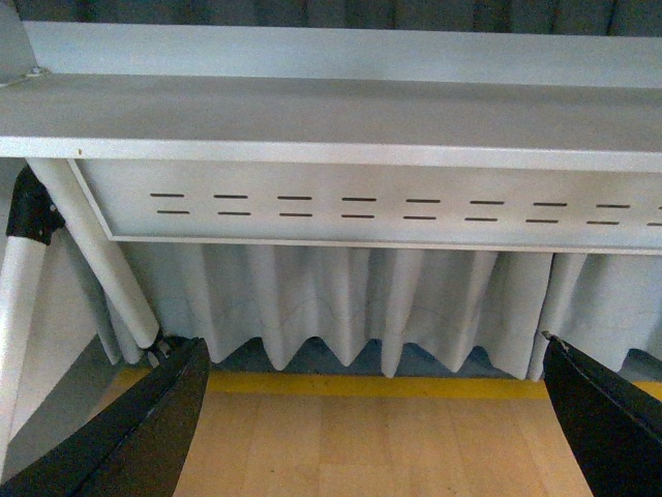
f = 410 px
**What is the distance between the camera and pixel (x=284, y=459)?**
It's about 68.8 cm away.

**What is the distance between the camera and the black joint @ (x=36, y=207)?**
It's about 50.4 cm away.

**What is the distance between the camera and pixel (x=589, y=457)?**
It's about 8.3 cm away.

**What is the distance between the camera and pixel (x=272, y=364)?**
It's about 86.0 cm away.

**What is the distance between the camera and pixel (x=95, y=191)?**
It's about 49.7 cm away.

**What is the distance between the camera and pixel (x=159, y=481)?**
It's about 7.8 cm away.

